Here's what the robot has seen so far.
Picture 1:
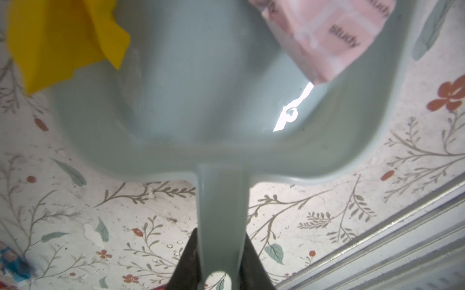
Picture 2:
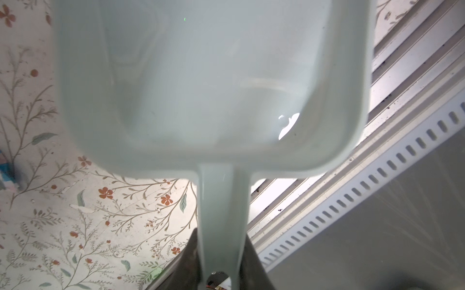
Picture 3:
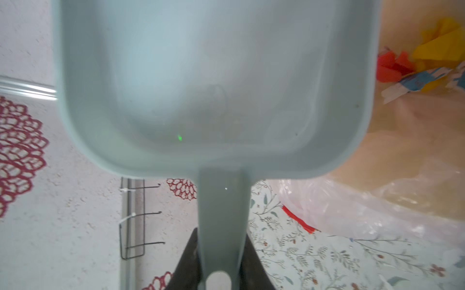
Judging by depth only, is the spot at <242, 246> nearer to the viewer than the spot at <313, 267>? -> yes
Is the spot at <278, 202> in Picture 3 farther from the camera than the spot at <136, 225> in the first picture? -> yes
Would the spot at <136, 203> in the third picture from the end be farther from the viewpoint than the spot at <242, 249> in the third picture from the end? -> yes
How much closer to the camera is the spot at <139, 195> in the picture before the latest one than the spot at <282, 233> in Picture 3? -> 9.5 inches
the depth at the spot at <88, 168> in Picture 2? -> 7.7 inches
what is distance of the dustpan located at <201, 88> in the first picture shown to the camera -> 3.1 inches
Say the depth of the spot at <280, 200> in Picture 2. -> 8.3 inches
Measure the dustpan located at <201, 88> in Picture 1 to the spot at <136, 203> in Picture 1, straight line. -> 3.9 inches
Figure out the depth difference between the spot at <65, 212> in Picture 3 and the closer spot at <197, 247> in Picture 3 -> 12.3 inches
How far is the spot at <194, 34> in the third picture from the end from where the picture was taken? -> 2.7 inches
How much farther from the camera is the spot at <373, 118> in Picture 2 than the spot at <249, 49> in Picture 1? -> 3.8 inches
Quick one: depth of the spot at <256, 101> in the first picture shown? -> 3.1 inches
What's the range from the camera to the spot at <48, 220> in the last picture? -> 14.5 inches
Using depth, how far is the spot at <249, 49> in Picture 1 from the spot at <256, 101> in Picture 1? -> 0.8 inches
